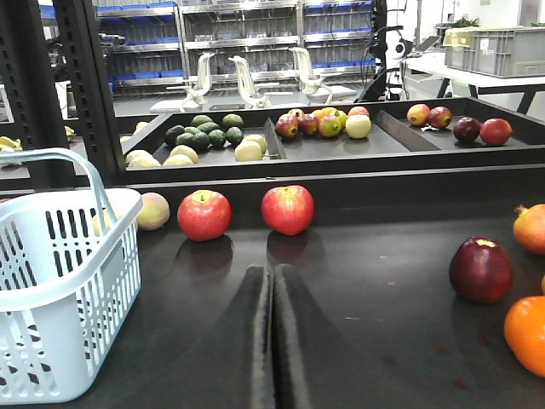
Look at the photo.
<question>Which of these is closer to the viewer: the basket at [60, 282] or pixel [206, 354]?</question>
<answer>pixel [206, 354]</answer>
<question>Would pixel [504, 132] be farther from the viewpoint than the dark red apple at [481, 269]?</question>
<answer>yes</answer>
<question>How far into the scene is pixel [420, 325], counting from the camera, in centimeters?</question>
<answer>approximately 52.8 centimeters</answer>
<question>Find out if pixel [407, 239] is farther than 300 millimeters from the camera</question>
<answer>yes</answer>
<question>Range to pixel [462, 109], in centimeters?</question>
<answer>approximately 159.3 centimeters</answer>
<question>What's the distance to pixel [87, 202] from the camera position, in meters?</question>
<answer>approximately 0.623 meters</answer>
